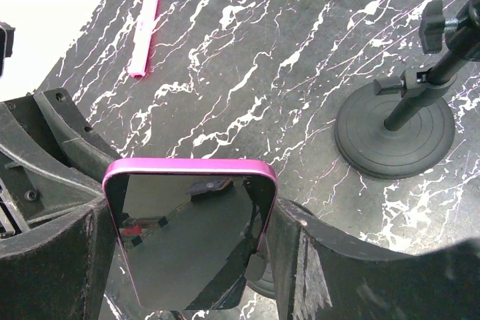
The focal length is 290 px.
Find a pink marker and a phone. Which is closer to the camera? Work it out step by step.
Pink marker: at (145, 20), depth ≈ 47.5 cm
Phone: at (190, 205), depth ≈ 12.1 cm
Compare the depths: 12.1 < 47.5
Closer: phone
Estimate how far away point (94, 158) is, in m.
0.208
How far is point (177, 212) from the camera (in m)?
0.123
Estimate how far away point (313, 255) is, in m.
0.082
